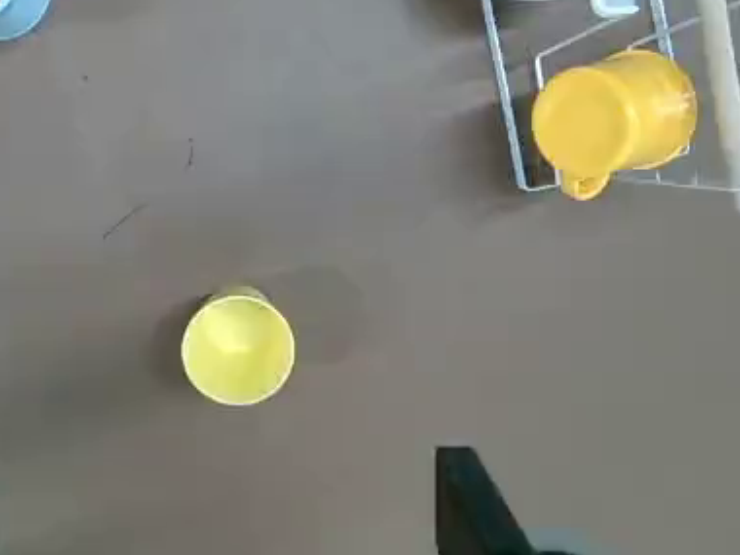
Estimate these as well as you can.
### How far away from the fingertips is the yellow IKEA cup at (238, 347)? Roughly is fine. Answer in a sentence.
The yellow IKEA cup at (238, 347) lies roughly 44 cm from the fingertips.

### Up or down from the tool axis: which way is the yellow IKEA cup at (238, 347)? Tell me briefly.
You'd move down.

